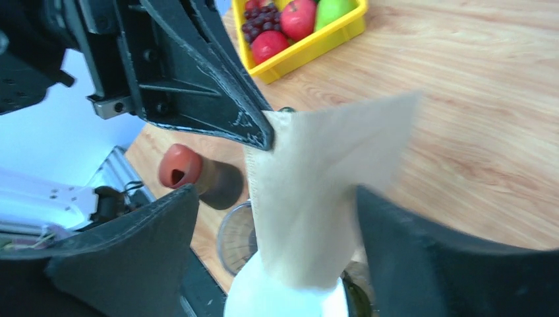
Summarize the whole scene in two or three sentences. A light wooden table holds a yellow basket of fruit, a brown cup-like object and a white object near the bottom of the view. A black gripper reaching in from the upper left holds a beige paper filter above the white object. Two blurry dark gripper fingers frame the filter from the lower left and right.
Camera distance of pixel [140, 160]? 72.1 cm
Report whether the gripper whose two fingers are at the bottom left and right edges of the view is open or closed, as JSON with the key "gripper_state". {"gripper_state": "open"}
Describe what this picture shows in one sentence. A black robotic gripper holds a beige paper filter above a white object on a wooden table, with two dark gripper fingers in the foreground and a yellow basket of fruit behind.
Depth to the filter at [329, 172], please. 13.7 cm
